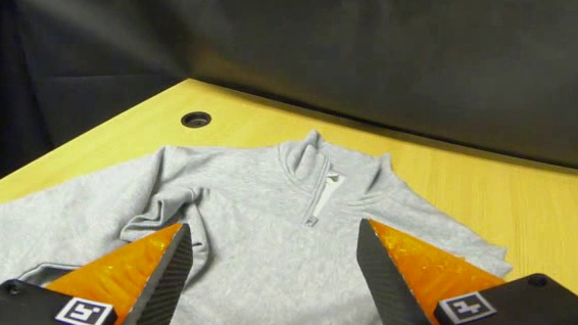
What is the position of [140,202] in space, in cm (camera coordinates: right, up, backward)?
(-17.5, -6.2, -36.5)

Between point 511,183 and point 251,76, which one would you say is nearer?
point 511,183

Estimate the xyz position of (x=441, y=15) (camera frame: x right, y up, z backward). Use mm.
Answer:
(215, 215, -373)

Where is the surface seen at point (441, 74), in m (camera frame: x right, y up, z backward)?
(0.226, 0.136, -0.429)

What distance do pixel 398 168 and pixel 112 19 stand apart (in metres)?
0.607

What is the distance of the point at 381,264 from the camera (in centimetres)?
12.6

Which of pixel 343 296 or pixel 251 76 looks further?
pixel 251 76

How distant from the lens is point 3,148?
0.709 m

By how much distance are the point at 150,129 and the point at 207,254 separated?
31.0 centimetres

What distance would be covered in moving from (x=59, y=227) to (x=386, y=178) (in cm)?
41.5

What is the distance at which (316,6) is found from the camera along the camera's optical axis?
1.405ft

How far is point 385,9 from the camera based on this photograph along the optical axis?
39.7cm

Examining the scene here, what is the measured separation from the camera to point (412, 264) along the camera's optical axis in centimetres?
11.4

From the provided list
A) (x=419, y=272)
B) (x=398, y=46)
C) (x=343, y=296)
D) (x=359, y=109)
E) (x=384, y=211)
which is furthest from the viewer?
(x=359, y=109)

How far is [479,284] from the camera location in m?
0.092

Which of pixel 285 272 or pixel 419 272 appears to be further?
pixel 285 272

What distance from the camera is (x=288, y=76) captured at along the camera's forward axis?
53.5 cm

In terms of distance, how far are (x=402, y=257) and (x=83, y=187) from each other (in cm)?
41.5

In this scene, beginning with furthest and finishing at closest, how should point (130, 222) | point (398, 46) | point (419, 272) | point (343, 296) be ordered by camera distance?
point (398, 46) > point (130, 222) > point (343, 296) > point (419, 272)

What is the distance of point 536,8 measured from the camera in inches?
12.05

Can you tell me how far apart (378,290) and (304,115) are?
1.582 ft

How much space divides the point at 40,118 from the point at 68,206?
1.988 ft

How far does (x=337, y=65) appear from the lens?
48.7 cm
